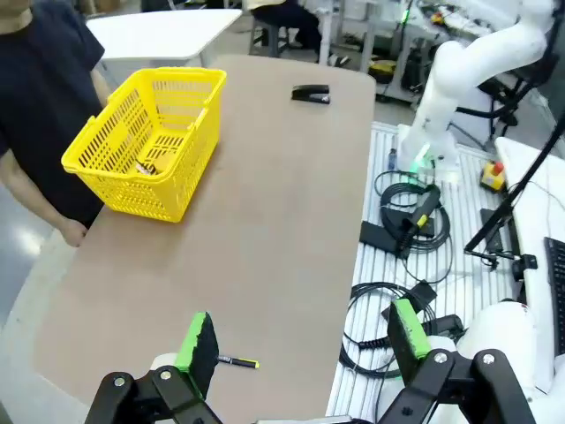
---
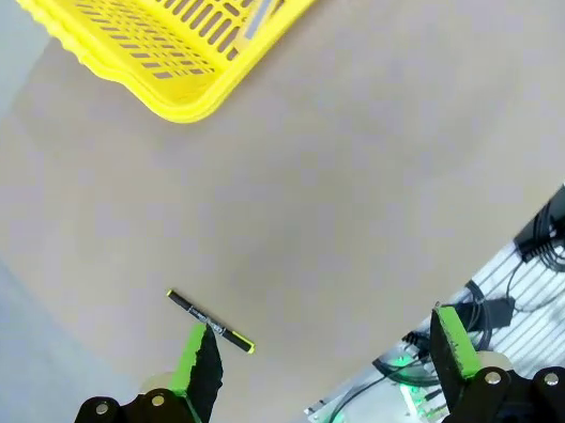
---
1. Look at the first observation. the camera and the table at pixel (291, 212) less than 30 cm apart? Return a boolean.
false
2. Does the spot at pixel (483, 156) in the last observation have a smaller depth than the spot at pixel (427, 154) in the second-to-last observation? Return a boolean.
true
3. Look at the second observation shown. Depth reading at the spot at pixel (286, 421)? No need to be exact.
about 53 cm
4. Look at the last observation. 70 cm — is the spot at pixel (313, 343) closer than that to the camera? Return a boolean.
true
